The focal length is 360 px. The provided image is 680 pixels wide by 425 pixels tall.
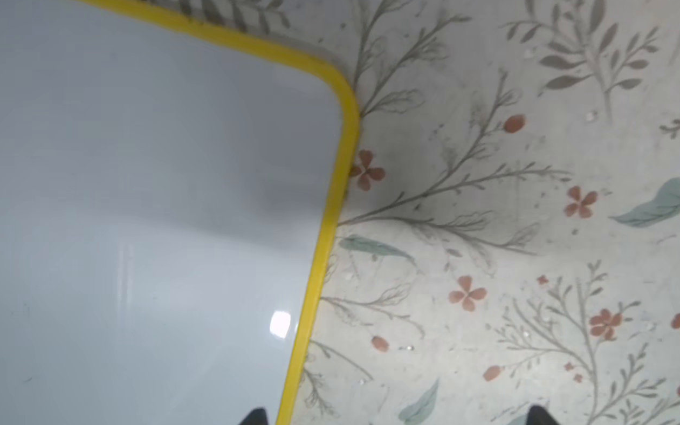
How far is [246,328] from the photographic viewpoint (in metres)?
0.163

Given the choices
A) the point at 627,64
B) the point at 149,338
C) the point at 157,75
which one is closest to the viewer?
the point at 627,64

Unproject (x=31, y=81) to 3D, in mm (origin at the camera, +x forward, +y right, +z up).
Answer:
(158, -115, 46)

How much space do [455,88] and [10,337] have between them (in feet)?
0.713

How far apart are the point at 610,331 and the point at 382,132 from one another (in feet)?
0.394

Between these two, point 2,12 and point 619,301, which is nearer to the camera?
point 619,301

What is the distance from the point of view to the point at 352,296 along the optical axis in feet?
0.496

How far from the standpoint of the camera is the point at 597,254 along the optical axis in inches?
5.08

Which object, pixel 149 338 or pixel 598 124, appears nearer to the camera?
pixel 598 124

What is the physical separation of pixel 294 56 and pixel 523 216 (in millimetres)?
102

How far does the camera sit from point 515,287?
0.137 m

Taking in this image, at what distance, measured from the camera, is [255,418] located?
0.091 m

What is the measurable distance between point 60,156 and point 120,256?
0.139ft

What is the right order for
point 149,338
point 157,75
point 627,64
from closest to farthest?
point 627,64 → point 157,75 → point 149,338

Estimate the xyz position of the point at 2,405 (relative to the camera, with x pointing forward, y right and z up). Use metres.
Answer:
(0.194, -0.155, -0.085)

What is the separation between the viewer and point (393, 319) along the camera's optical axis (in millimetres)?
150

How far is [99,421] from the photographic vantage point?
7.34 inches

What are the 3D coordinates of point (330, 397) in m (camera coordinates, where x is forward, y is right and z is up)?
(0.162, -0.003, -0.077)

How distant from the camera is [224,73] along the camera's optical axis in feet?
0.468

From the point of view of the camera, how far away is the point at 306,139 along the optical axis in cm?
14.1

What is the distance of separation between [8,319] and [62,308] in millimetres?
26

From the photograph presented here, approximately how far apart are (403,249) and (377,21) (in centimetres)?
7.9
